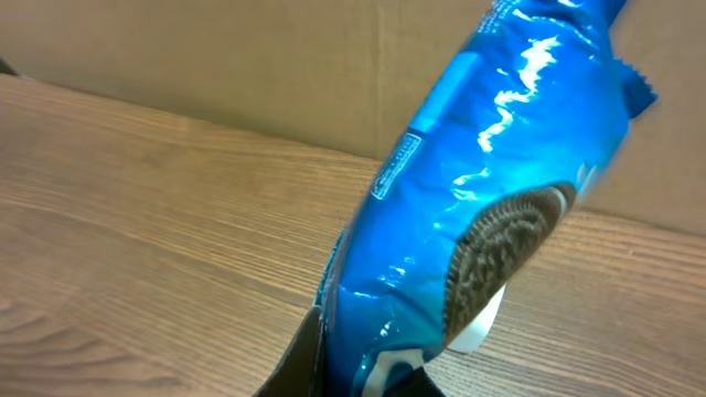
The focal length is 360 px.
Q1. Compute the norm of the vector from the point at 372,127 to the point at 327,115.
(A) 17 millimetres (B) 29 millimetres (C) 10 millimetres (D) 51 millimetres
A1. D

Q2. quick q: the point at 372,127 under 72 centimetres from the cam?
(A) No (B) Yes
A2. B

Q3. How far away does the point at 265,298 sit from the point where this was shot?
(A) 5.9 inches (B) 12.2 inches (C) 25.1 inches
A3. B

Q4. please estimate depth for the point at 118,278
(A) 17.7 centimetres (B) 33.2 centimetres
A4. B

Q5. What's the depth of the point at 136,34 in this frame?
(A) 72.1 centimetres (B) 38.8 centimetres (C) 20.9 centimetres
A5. B

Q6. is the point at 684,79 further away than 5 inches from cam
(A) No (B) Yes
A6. B

